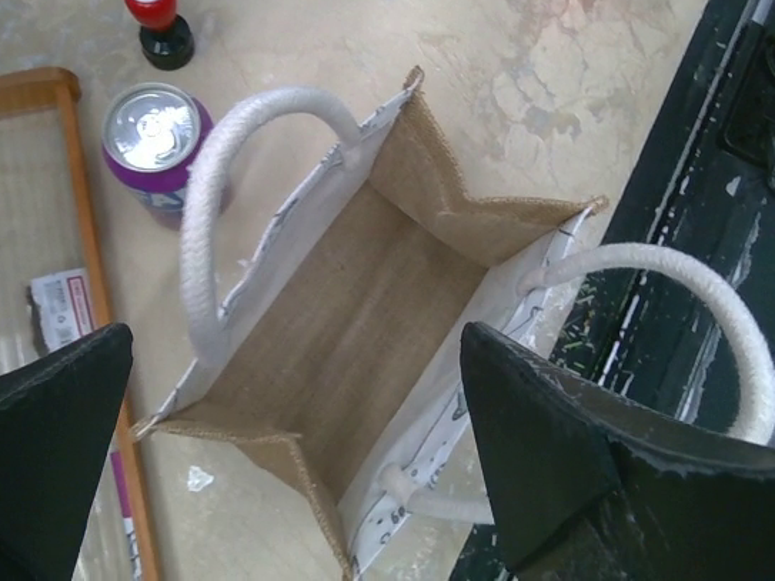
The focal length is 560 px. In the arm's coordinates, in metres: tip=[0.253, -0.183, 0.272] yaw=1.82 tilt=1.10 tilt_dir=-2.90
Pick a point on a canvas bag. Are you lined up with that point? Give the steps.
Canvas bag: at (323, 370)
Going straight down, the gripper lands at: (302, 375)
Gap right in the image ≈ 0.014 m
Gap up in the image ≈ 0.004 m
Image right, in the arm's axes = (cos(yaw), sin(yaw)) = (cos(1.82), sin(1.82)) = (-0.247, 0.969)
Image up, in the arm's axes = (-sin(yaw), cos(yaw)) = (-0.969, -0.247)
Move = gap right × image right + gap up × image up = 0.014 × (-0.247, 0.969) + 0.004 × (-0.969, -0.247) = (-0.007, 0.013) m
Target = tip + move = (0.253, -0.183) + (-0.007, 0.013) = (0.246, -0.170) m
Length of the move = √((-0.007)² + 0.013²) = 0.015 m
Lined up (within 0.02 m)? 0.015 < 0.02, so yes
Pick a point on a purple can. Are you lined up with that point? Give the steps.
Purple can: at (157, 127)
Going straight down, the gripper lands at: (302, 375)
Gap right in the image ≈ -0.082 m
Gap up in the image ≈ 0.129 m
Image right, in the arm's axes = (cos(yaw), sin(yaw)) = (cos(1.82), sin(1.82)) = (-0.247, 0.969)
Image up, in the arm's axes = (-sin(yaw), cos(yaw)) = (-0.969, -0.247)
Move = gap right × image right + gap up × image up = -0.082 × (-0.247, 0.969) + 0.129 × (-0.969, -0.247) = (-0.105, -0.111) m
Target = tip + move = (0.253, -0.183) + (-0.105, -0.111) = (0.148, -0.294) m
Length of the move = √((-0.105)² + (-0.111)²) = 0.153 m
Lined up (within 0.02 m)? 0.153 ≥ 0.02, so no
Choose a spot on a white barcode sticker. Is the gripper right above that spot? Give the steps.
White barcode sticker: at (59, 296)
Going straight down, the gripper lands at: (302, 375)
Gap right in the image ≈ -0.166 m
Gap up in the image ≈ 0.050 m
Image right, in the arm's axes = (cos(yaw), sin(yaw)) = (cos(1.82), sin(1.82)) = (-0.247, 0.969)
Image up, in the arm's axes = (-sin(yaw), cos(yaw)) = (-0.969, -0.247)
Move = gap right × image right + gap up × image up = -0.166 × (-0.247, 0.969) + 0.050 × (-0.969, -0.247) = (-0.007, -0.173) m
Target = tip + move = (0.253, -0.183) + (-0.007, -0.173) = (0.246, -0.356) m
Length of the move = √((-0.007)² + (-0.173)²) = 0.173 m
Lined up (within 0.02 m)? 0.173 ≥ 0.02, so no
